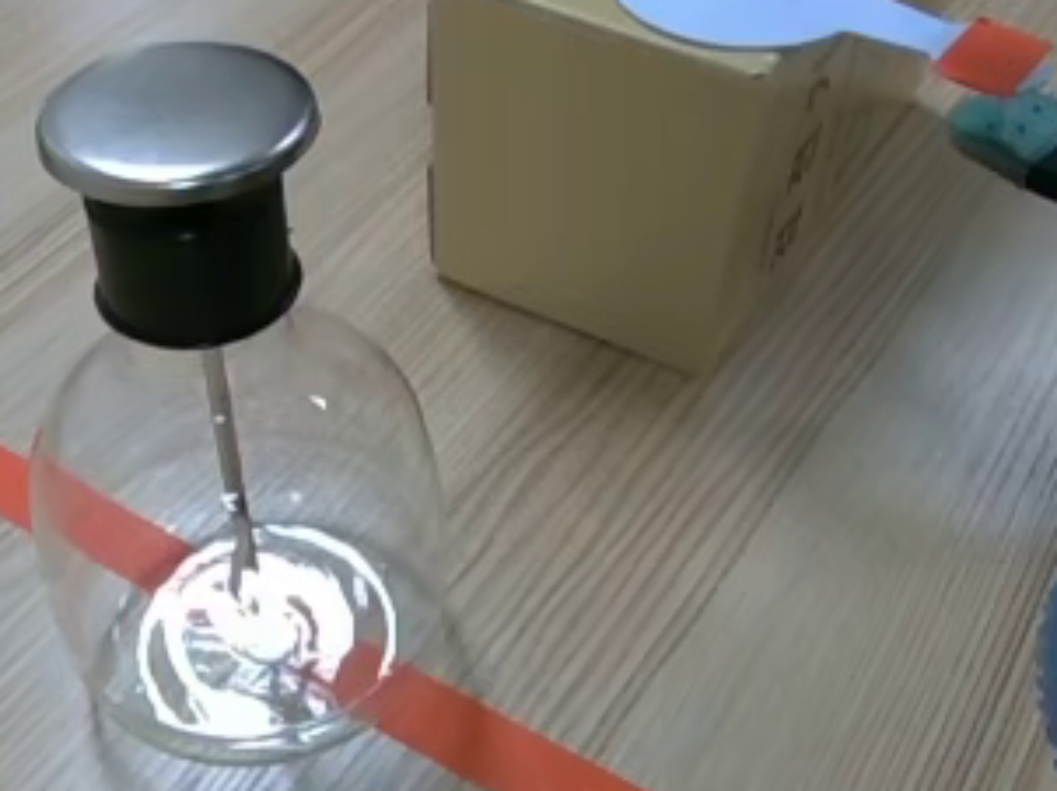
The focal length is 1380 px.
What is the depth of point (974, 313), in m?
0.422
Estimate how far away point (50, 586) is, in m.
0.311
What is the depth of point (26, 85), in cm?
53.2
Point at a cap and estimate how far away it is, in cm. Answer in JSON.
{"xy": [176, 138], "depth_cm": 23.4}
